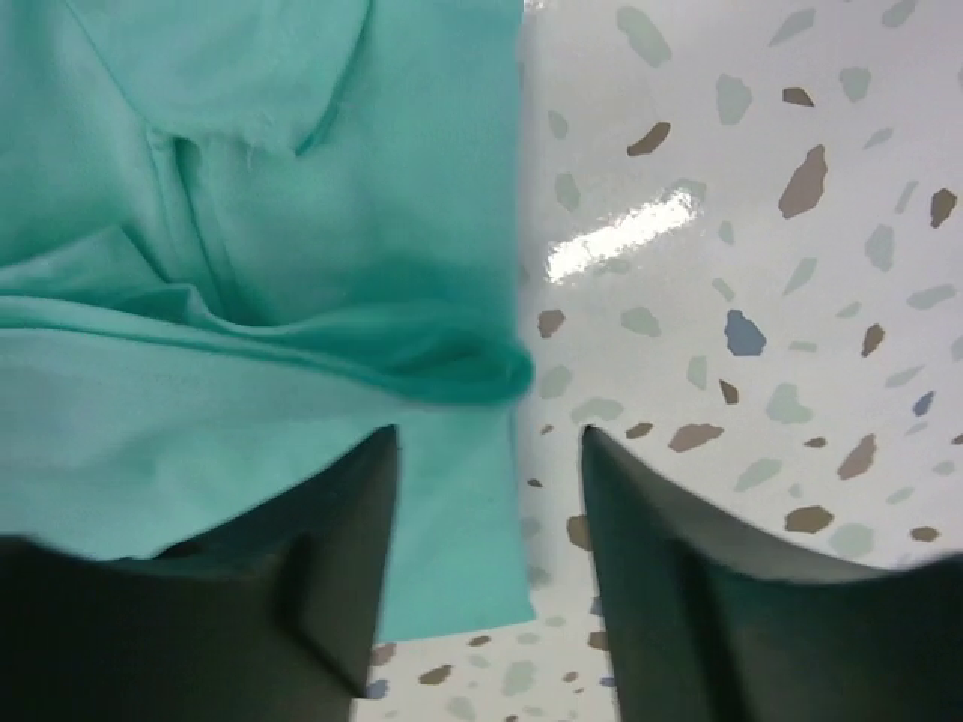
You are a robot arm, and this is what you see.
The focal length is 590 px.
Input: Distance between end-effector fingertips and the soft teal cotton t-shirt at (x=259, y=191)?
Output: The soft teal cotton t-shirt sits 95 millimetres from the gripper's fingertips.
